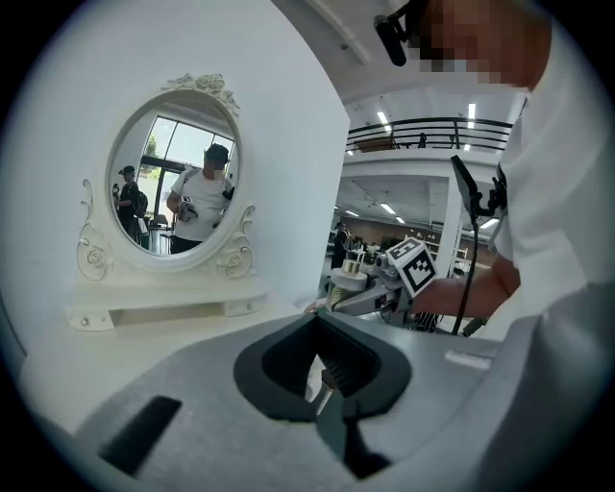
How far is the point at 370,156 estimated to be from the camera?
2560 millimetres

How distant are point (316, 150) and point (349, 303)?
86.0 cm

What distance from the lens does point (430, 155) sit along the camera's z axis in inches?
68.75

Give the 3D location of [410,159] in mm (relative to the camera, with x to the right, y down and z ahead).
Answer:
(1810, -1530, 2067)

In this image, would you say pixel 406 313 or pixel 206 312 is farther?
pixel 206 312

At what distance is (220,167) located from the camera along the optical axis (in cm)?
46.3

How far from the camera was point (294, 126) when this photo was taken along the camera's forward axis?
24.34 inches

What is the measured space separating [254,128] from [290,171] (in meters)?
0.265

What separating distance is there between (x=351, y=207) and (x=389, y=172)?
6.888ft

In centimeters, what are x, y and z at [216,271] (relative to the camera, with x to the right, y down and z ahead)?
(-37.0, 10.5, 51.6)

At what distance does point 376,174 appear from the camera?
262.4cm

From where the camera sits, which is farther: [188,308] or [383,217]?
[383,217]

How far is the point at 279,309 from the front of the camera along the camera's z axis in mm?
614

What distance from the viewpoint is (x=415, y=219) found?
4276 mm

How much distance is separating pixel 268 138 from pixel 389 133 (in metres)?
3.315

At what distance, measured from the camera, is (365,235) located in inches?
200.28

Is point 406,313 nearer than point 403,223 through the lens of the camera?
Yes
